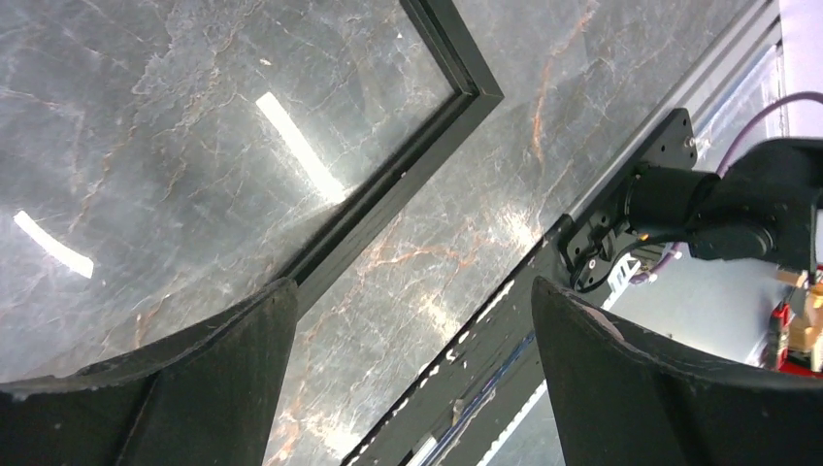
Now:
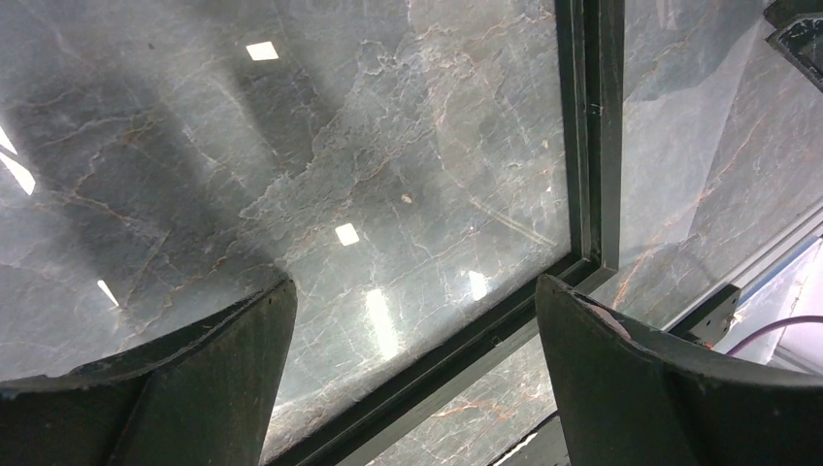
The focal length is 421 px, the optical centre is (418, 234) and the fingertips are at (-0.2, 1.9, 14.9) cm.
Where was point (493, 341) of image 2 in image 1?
[400, 178]
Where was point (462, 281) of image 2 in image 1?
[352, 128]
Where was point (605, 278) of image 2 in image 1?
[491, 104]
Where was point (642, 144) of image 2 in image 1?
out of view
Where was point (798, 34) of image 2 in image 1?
out of view
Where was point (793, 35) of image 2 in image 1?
out of view
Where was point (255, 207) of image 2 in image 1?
[142, 84]
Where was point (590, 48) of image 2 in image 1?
out of view
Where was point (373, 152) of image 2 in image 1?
[219, 28]
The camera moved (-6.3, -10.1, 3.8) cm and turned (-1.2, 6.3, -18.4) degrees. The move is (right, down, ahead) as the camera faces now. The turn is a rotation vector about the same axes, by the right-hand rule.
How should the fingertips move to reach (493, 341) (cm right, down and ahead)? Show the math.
Match in image 1: (400, 178)
Lens distortion: small
Corrected for the turn = (400, 178) rotated by (1.2, -6.3, 18.4) degrees = (374, 158)
Parallax in y = 158 − 341 = -183 px
Pixels from centre = 158 − 234 = -76 px
Depth = (focal length × move down − pixels from centre × move ahead) ÷ parallax = (421 × (-10.1) − (-76) × 3.8) ÷ (-183) = (-4252.1 − (-288.8)) ÷ (-183) = -3963.3 ÷ (-183) = 21.7 cm
Right of the camera = (x − centre x) × depth ÷ focal length = (493 − 418) × 21.7 ÷ 421 = 3.9 cm
Down from the camera = (y − centre y) × depth ÷ focal length = (341 − 234) × 21.7 ÷ 421 = 5.5 cm
Offset = (right, down, depth) − fingertips = (3.9, 5.5, 21.7) − (-0.2, 1.9, 14.9) = (4.1, 3.6, 6.8) cm
Would the fingertips close on that exact spot? no
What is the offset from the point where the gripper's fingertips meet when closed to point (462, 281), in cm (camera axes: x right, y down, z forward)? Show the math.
Match in image 1: (352, 128)
Lens distortion: small
Corrected for the turn = (352, 128) rotated by (1.2, -6.3, 18.4) degrees = (343, 93)
Parallax in y = 93 − 281 = -188 px
Pixels from centre = 93 − 234 = -141 px
Depth = (focal length × move down − pixels from centre × move ahead) ÷ parallax = (421 × (-10.1) − (-141) × 3.8) ÷ (-188) = (-4252.1 − (-535.8)) ÷ (-188) = -3716.3 ÷ (-188) = 19.8 cm
Right of the camera = (x − centre x) × depth ÷ focal length = (462 − 418) × 19.8 ÷ 421 = 2.1 cm
Down from the camera = (y − centre y) × depth ÷ focal length = (281 − 234) × 19.8 ÷ 421 = 2.2 cm
Offset = (right, down, depth) − fingertips = (2.1, 2.2, 19.8) − (-0.2, 1.9, 14.9) = (2.3, 0.3, 4.9) cm
Would the fingertips close on that exact spot? no
